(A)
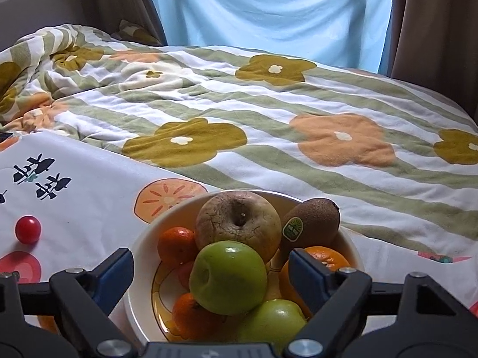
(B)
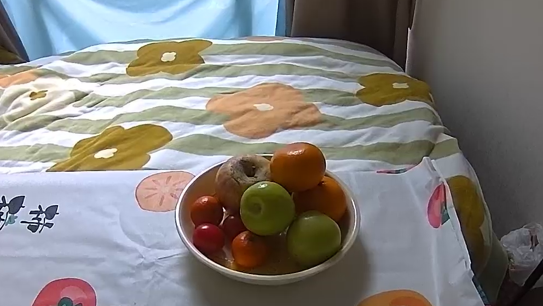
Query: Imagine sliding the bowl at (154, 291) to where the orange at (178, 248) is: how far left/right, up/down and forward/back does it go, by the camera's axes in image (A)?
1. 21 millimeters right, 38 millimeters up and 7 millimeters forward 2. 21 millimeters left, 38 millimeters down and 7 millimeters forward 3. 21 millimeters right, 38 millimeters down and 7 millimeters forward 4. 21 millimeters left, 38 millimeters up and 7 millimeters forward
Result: 1
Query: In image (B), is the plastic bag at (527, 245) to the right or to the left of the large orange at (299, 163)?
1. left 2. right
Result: 2
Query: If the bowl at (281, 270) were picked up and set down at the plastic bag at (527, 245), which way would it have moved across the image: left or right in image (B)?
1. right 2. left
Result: 1
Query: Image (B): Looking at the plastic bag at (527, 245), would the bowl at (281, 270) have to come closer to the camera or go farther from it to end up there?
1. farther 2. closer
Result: 1
